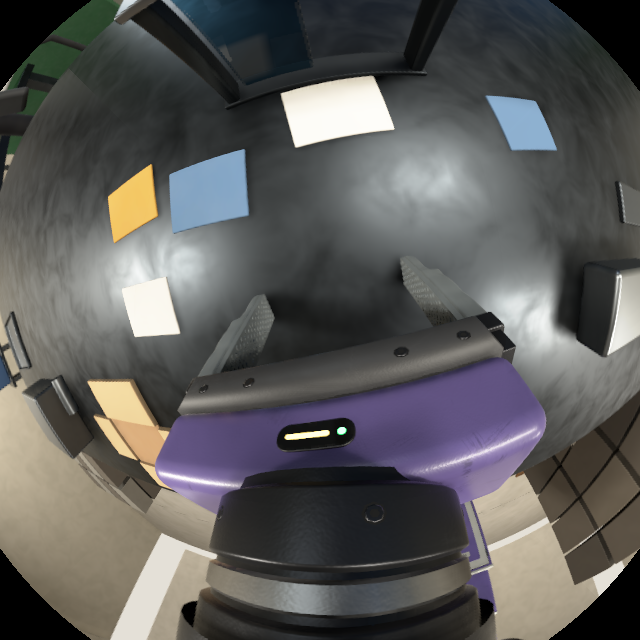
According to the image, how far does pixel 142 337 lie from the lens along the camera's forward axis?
0.735 feet

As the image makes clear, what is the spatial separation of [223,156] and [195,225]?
0.065 m

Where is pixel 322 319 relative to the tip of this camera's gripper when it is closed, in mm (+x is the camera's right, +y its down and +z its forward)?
(-9, 24, 12)

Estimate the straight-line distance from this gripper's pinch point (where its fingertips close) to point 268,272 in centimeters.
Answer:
5.5

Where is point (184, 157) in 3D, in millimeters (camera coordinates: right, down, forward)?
(-124, -149, 156)

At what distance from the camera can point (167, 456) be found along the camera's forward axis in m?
0.053

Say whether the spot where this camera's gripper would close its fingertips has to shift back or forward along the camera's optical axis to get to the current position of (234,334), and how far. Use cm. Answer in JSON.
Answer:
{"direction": "back", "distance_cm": 4.7}

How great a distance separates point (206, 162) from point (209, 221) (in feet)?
0.180

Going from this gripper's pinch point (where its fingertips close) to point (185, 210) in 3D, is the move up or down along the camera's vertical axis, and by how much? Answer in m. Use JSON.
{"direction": "up", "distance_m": 0.072}

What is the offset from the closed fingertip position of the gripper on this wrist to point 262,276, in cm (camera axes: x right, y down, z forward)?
(-5.8, -1.1, 0.5)

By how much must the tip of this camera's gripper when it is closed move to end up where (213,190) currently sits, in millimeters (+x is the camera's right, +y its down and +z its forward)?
(-100, -84, -20)

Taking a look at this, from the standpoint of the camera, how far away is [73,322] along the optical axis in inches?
9.37

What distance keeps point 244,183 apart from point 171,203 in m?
0.076

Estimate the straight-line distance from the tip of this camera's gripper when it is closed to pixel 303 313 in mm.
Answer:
33

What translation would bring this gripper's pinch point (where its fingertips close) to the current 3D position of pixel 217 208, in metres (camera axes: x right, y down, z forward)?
(-0.096, -0.068, -0.015)

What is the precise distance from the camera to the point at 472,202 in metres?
0.150

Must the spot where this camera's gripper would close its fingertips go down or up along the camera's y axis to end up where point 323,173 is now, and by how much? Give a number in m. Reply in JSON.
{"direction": "up", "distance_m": 0.087}

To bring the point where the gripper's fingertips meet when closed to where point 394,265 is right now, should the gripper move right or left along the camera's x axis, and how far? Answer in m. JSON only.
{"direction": "right", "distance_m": 0.047}

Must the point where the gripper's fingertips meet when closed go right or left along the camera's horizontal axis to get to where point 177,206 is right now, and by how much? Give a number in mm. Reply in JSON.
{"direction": "left", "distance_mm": 140}

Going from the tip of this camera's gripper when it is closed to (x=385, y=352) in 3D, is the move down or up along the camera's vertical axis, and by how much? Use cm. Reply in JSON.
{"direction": "down", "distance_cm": 3.4}
